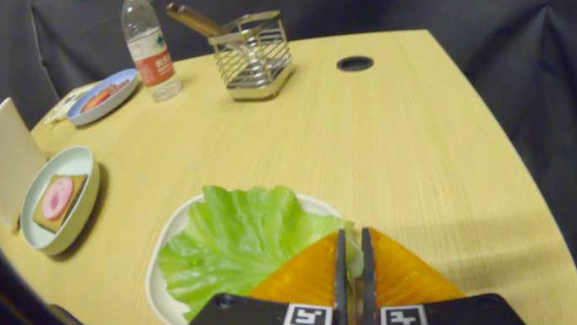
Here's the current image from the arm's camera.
Say the depth of the leafy greens seen at (242, 238). Answer in cm. Leave out the unit.
18.0
How far is the pale wooden worktop seen at (369, 145) from where the picture was taken, in cm? Leave out the unit.
23.6
What is the depth value of pixel (239, 218), in cm? Leave out the unit.
19.0
Is the separation between pixel (133, 55) and the camera under 22 cm?
no
Find the distance between pixel (381, 176) and the camera. Answer in cm. Leave out the unit.
20.7
